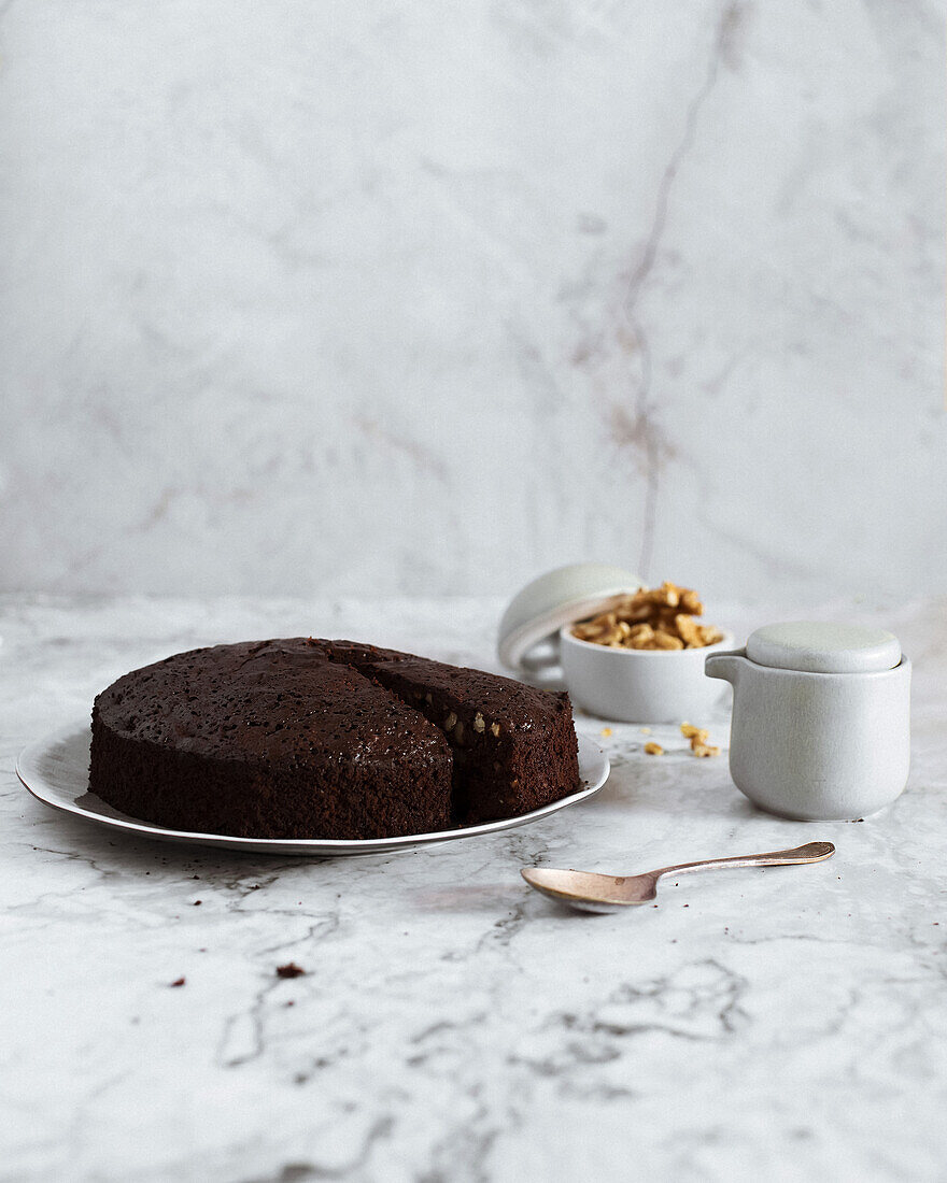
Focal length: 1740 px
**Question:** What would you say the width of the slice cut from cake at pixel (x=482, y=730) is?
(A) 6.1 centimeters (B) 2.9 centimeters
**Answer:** A

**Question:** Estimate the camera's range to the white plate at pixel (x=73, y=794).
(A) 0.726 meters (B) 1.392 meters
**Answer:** A

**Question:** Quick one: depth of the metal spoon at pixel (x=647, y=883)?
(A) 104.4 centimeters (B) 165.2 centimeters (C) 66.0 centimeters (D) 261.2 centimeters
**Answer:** C

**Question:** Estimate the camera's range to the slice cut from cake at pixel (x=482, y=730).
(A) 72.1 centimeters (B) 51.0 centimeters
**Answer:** A

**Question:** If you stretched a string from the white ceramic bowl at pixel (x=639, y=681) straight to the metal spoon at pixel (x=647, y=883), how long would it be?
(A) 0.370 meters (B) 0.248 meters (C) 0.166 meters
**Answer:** B

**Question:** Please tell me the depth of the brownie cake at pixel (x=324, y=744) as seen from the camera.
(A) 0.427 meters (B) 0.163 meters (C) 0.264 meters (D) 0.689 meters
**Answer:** D

